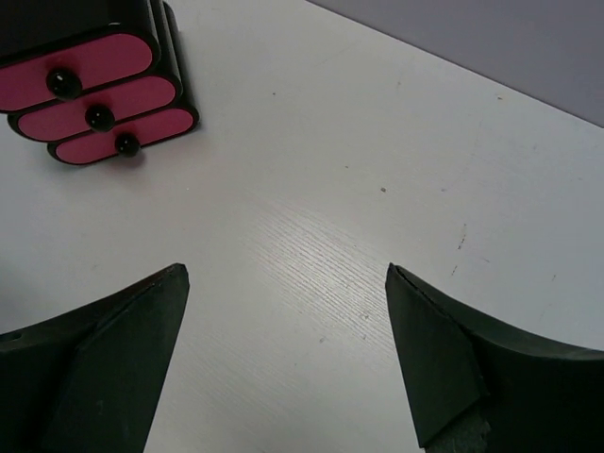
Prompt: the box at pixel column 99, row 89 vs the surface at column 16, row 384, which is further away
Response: Looks like the box at pixel column 99, row 89.

